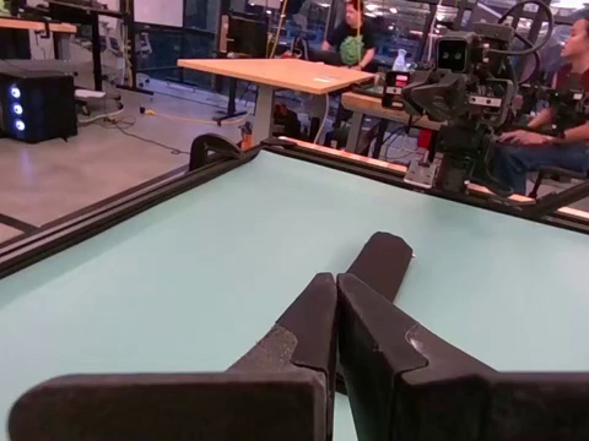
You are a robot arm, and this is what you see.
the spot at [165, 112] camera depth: 3.8 metres
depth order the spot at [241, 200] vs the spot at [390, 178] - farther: The spot at [390, 178]
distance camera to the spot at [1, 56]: 2.9 metres
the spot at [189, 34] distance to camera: 3.8 metres
